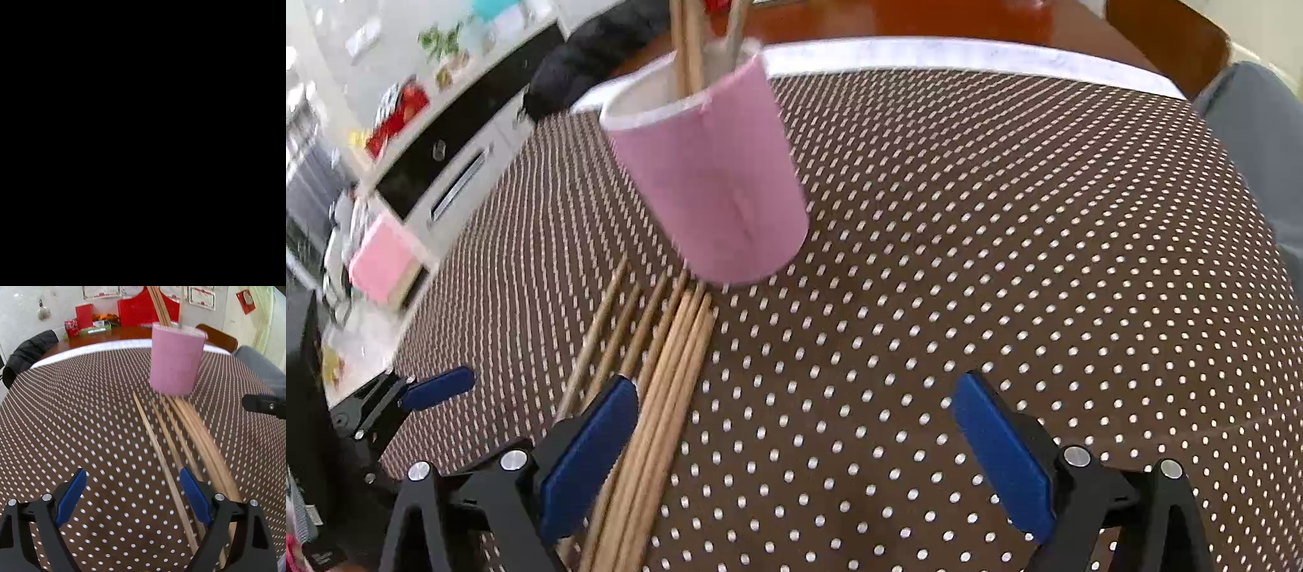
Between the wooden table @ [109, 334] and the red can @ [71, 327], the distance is 23.1 centimetres.
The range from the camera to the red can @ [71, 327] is 47.9 centimetres.
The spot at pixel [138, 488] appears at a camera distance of 11.7 centimetres.
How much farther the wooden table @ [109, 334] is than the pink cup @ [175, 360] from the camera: 33.1 centimetres.
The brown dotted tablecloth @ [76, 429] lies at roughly 15.5 centimetres from the camera.
